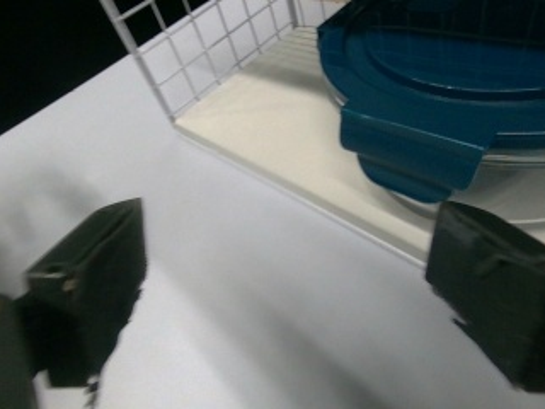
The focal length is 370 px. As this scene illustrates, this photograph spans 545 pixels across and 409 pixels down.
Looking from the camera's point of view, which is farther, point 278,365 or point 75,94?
point 75,94

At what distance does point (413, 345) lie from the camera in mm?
158

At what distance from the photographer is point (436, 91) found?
0.136 meters

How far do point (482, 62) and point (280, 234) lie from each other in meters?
0.124

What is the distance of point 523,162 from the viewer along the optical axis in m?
0.120

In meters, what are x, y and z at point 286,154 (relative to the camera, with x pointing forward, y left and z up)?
(0.235, -0.009, 0.032)

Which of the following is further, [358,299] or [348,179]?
[348,179]

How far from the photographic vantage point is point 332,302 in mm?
179

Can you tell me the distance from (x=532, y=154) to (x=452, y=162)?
0.076 ft

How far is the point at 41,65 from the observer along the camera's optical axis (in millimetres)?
437

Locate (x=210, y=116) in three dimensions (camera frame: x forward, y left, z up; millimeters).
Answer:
(285, 49, 68)

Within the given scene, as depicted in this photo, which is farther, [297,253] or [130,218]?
[297,253]

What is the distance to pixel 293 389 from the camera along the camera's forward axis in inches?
6.21

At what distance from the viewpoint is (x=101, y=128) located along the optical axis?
34.8 cm

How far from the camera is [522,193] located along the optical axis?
17.4cm

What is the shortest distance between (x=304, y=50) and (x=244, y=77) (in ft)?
0.182

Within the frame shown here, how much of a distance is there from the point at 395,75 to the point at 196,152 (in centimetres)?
17.3

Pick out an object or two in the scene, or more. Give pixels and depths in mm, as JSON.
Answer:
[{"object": "container", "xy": [477, 94], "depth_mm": 128}]
